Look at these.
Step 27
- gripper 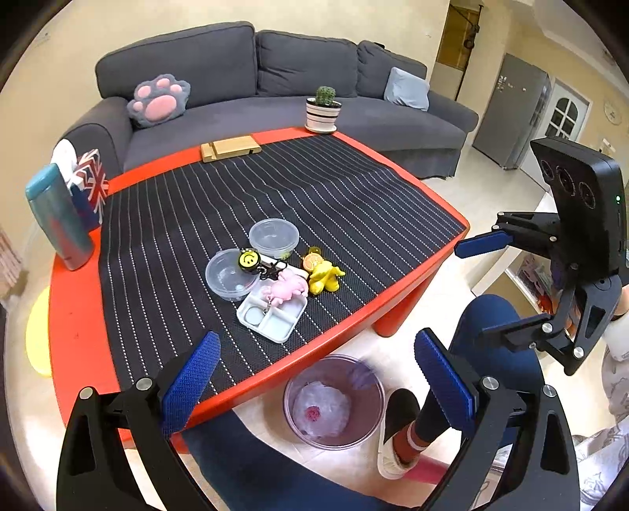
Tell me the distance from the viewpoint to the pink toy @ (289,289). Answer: 24 centimeters.
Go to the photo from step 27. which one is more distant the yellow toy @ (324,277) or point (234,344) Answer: The yellow toy @ (324,277).
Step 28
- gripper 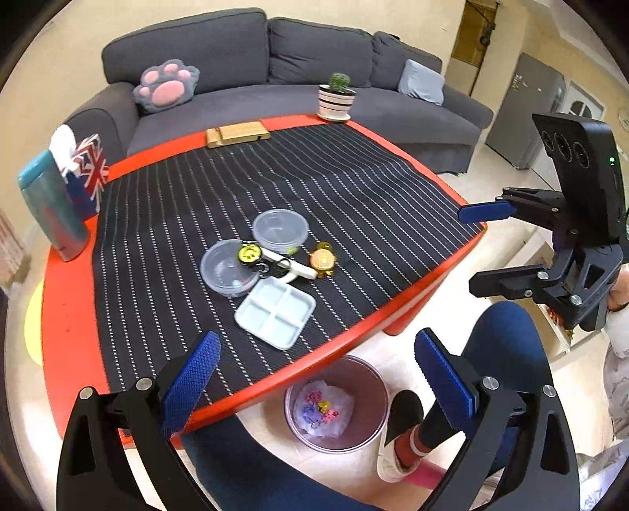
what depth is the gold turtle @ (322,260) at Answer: 25 centimeters.
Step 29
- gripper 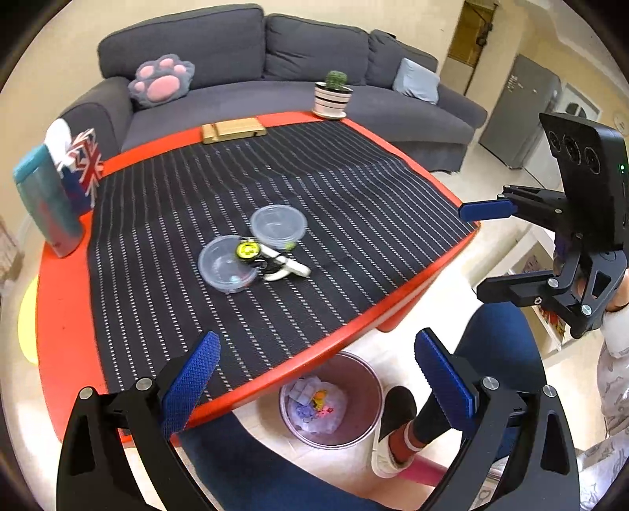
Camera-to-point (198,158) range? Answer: 36 centimeters.
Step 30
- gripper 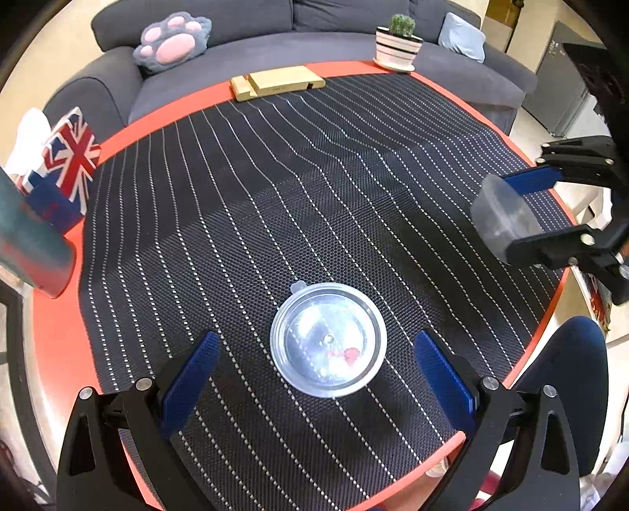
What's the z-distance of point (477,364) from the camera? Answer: 13 centimeters.
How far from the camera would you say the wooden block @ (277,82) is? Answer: 26 centimeters.
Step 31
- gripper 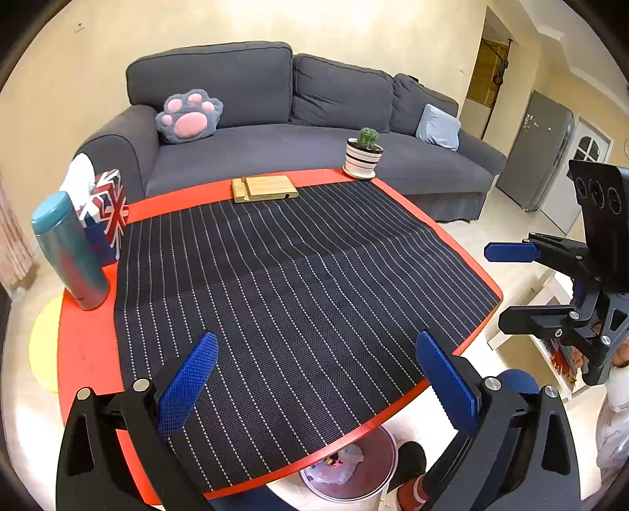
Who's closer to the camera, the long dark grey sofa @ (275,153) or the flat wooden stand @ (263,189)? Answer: The flat wooden stand.
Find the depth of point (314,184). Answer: 53 centimeters.
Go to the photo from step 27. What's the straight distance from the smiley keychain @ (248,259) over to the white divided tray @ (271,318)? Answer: 7 centimeters.
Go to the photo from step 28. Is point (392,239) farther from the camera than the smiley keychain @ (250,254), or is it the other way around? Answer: Point (392,239).
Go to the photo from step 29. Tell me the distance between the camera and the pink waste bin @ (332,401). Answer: 57 centimeters.
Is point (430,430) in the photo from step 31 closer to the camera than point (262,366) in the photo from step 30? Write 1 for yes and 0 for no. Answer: 0
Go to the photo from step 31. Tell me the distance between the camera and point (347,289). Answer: 33 centimeters.
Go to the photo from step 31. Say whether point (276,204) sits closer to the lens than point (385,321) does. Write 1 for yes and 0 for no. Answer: 0
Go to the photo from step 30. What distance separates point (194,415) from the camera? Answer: 12 centimeters.
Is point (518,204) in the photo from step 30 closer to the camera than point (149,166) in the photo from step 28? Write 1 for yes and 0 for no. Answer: 1
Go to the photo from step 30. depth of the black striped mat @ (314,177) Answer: 19 centimeters.
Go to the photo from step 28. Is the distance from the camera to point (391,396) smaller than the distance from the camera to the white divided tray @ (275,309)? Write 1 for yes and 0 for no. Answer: 0
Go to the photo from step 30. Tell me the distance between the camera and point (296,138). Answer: 22 centimeters.
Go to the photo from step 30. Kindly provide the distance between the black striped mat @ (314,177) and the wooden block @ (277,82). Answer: 20 centimeters.
